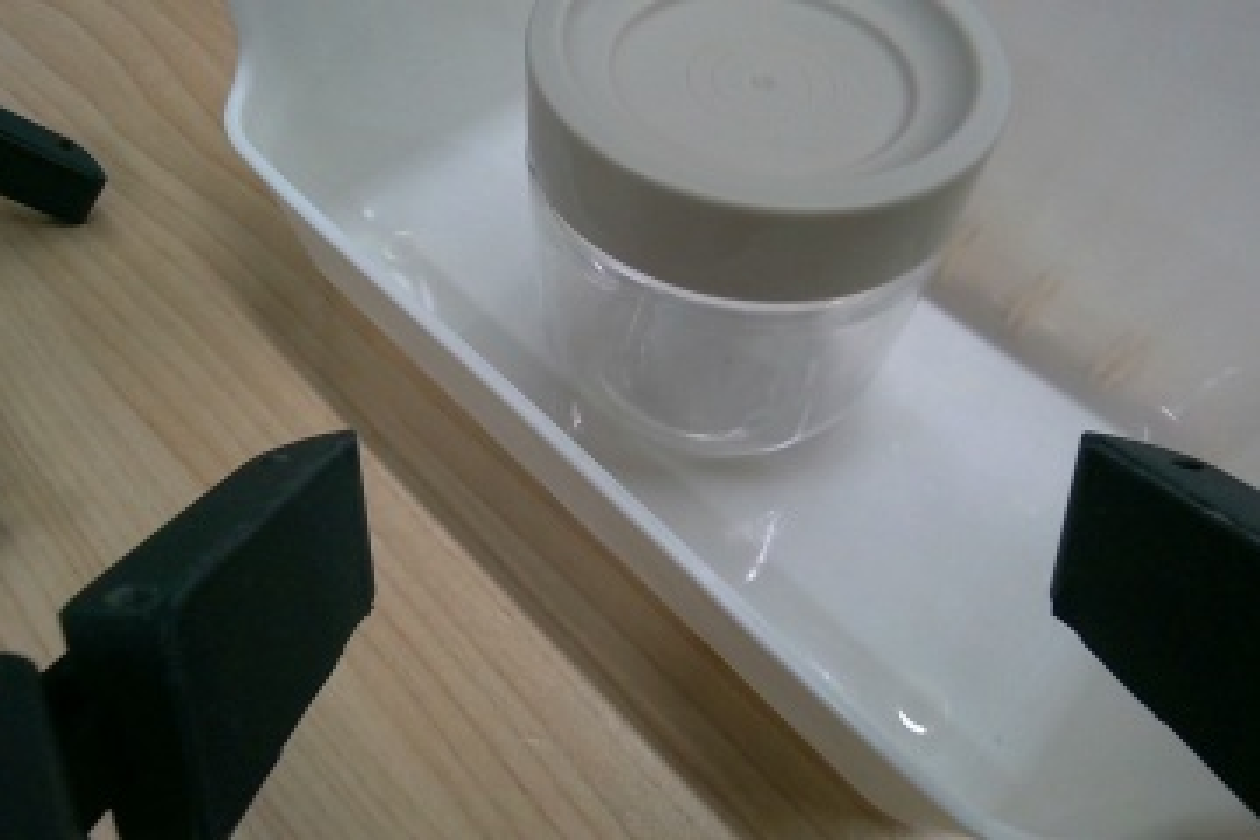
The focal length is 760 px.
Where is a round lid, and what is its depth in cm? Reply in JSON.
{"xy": [764, 131], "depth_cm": 12.2}
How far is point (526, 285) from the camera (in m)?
0.210
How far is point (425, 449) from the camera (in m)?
0.186
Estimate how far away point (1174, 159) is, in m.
0.163
